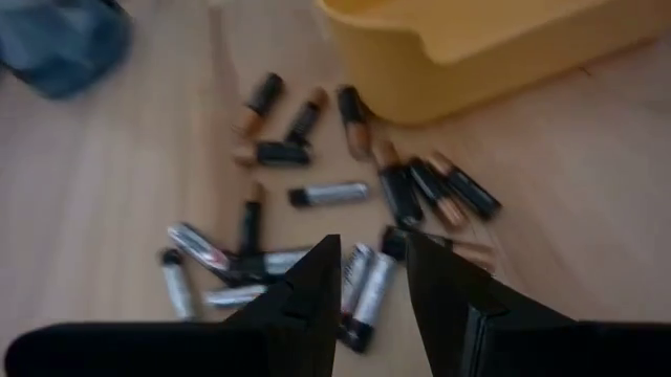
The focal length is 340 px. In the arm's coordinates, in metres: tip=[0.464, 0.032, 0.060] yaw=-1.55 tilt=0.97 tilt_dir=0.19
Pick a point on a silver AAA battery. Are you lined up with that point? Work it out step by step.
Silver AAA battery: pixel (348, 192)
Going straight down, the gripper lands at: (389, 298)
Offset right in the picture ≈ -0.016 m
Offset up in the picture ≈ 0.054 m
Picture right, in the arm's axes = (cos(yaw), sin(yaw)) = (cos(-1.55), sin(-1.55)) = (0.021, -1.000)
Picture up, in the arm's axes = (-sin(yaw), cos(yaw)) = (1.000, 0.021)
Move = offset right × picture right + offset up × picture up = -0.016 × (0.021, -1.000) + 0.054 × (1.000, 0.021) = (0.054, 0.017) m
New position = tip + move = (0.464, 0.032) + (0.054, 0.017) = (0.518, 0.049) m
Distance to move = √(0.054² + 0.017²) = 0.057 m
Lined up (within 0.02 m)? 0.057 ≥ 0.02, so no
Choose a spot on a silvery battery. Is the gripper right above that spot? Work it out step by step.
Silvery battery: pixel (367, 312)
Going straight down, the gripper lands at: (389, 298)
Offset right in the picture ≈ -0.009 m
Offset up in the picture ≈ -0.008 m
Picture right, in the arm's axes = (cos(yaw), sin(yaw)) = (cos(-1.55), sin(-1.55)) = (0.021, -1.000)
Picture up, in the arm's axes = (-sin(yaw), cos(yaw)) = (1.000, 0.021)
Move = offset right × picture right + offset up × picture up = -0.009 × (0.021, -1.000) + (-0.008) × (1.000, 0.021) = (-0.008, 0.009) m
New position = tip + move = (0.464, 0.032) + (-0.008, 0.009) = (0.456, 0.041) m
Distance to move = √((-0.008)² + 0.009²) = 0.012 m
Lined up (within 0.02 m)? 0.012 < 0.02, so yes
